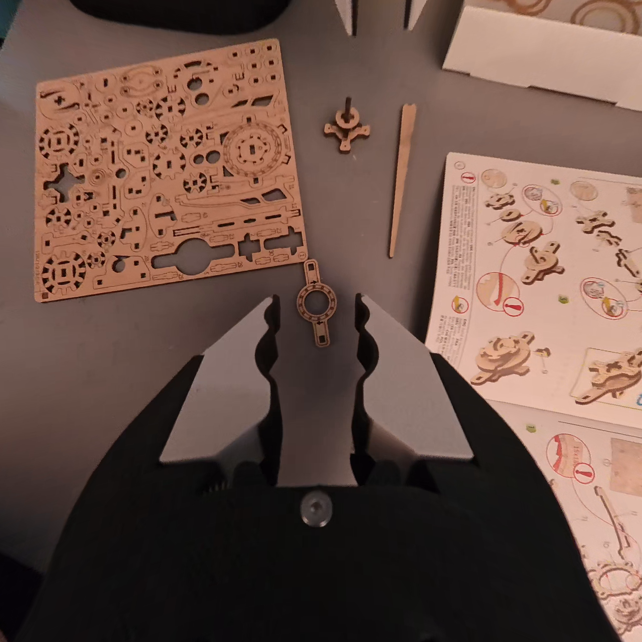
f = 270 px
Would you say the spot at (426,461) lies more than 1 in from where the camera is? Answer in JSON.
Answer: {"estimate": true}
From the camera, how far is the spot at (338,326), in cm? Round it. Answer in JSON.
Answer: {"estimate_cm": 16}
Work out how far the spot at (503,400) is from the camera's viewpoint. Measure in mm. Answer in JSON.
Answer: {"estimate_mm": 151}
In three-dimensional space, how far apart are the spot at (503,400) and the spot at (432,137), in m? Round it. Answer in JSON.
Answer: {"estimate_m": 0.17}
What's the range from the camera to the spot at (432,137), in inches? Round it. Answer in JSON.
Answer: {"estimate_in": 7}
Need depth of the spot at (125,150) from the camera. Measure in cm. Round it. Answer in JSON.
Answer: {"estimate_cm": 19}
